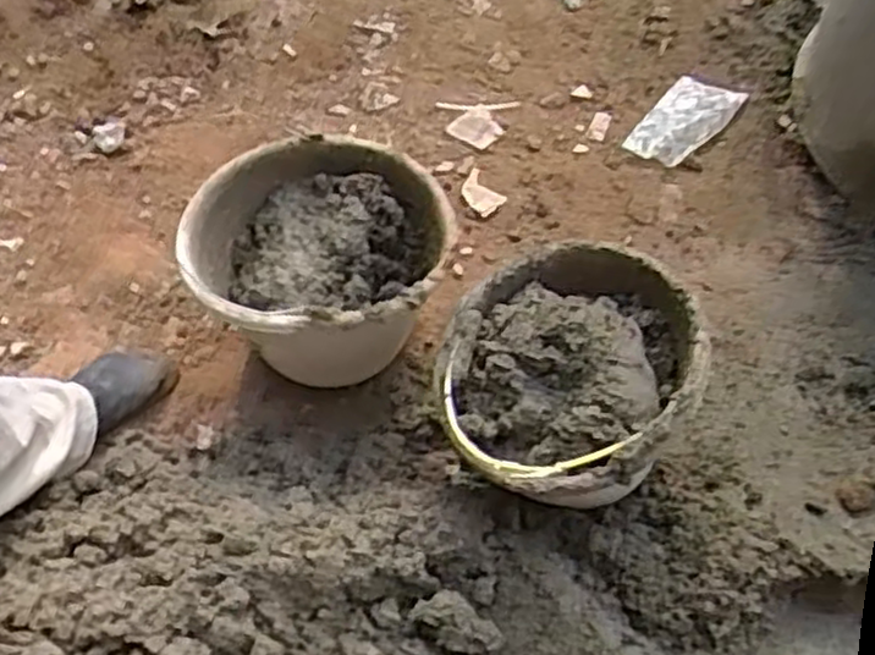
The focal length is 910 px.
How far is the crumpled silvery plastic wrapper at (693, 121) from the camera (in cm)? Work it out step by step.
Opposite edges: (622, 146), (749, 95)
Actual span: about 20.1 cm
Span in the image = sqrt((749 - 622)^2 + (146 - 95)^2) = 137 px
Distance from the camera = focal length * actual span / span in the image = 910 * 20.1 / 137 = 133.5 cm
